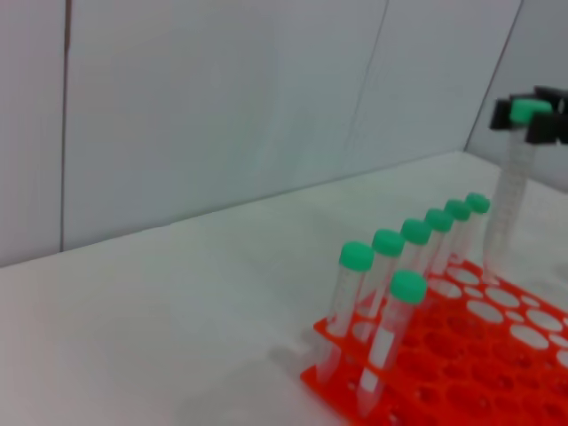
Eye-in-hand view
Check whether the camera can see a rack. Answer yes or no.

yes

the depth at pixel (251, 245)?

54.9 cm

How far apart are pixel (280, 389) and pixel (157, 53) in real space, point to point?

28.5 cm

